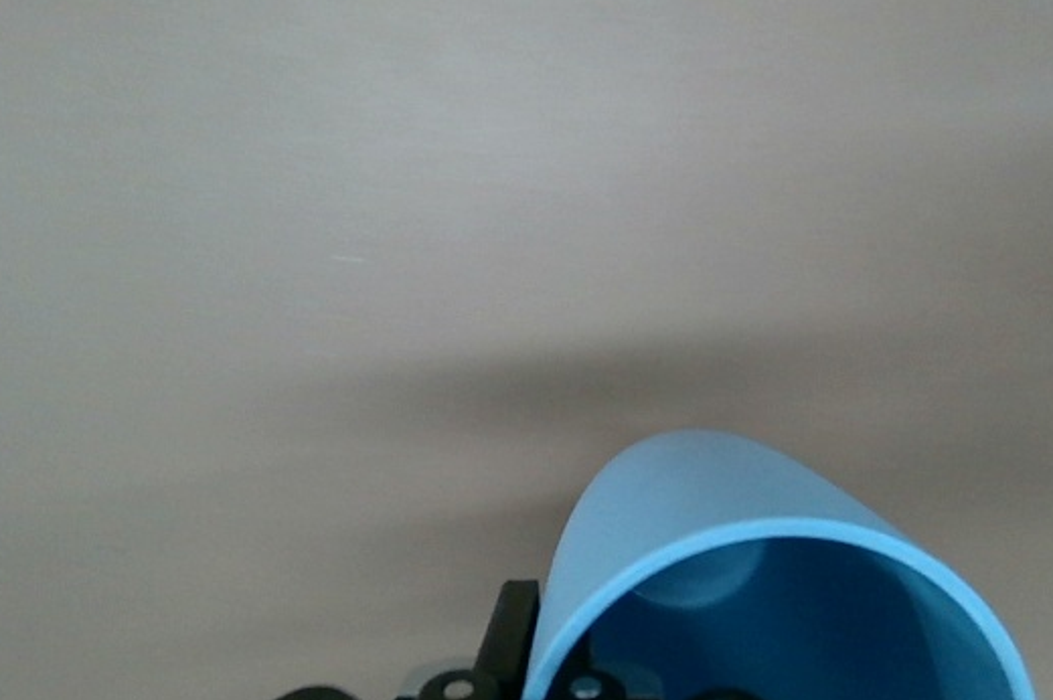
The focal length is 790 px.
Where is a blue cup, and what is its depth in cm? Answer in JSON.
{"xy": [713, 567], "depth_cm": 22.9}
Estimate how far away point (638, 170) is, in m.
0.317
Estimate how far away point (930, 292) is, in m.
0.333
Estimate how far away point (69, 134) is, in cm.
29.9
